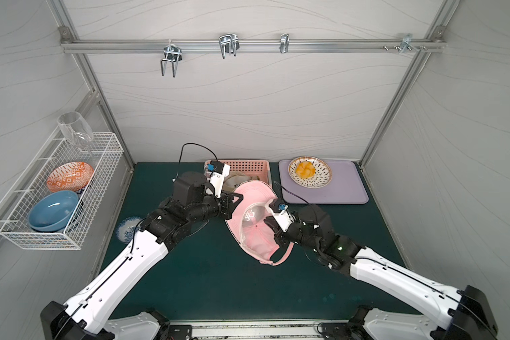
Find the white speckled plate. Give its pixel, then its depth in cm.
(322, 177), 116.4 cm
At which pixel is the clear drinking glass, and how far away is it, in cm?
(83, 136), 69.8 cm
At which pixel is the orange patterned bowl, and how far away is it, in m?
(79, 173), 0.732 m
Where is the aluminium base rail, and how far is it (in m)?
(215, 339), 0.760 m
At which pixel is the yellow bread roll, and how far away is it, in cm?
(305, 169), 116.6 cm
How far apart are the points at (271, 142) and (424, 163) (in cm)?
61.0
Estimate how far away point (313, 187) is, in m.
1.123
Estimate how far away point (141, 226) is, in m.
0.497
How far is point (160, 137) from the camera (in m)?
1.137
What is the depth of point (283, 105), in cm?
101.1
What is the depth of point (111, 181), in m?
0.742
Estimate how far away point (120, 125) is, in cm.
108.4
